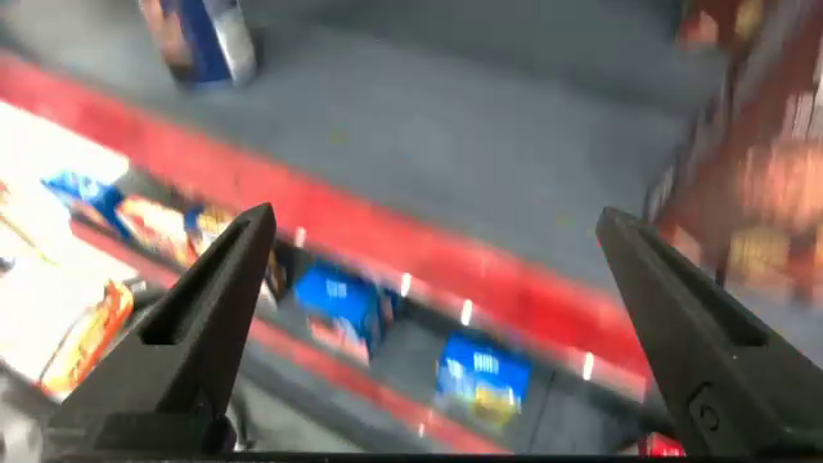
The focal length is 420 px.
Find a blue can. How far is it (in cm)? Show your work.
Position in the image: (199, 37)
Endpoints: (156, 43), (252, 43)
Apparent size = 252 - 156 = 96 px
True size: about 5.9 cm
Distance from the camera = focal length * true size / apparent size = 420 * 5.9 / 96 = 25.8 cm
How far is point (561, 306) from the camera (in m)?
0.211
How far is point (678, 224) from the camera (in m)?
0.189
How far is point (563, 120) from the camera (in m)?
0.266
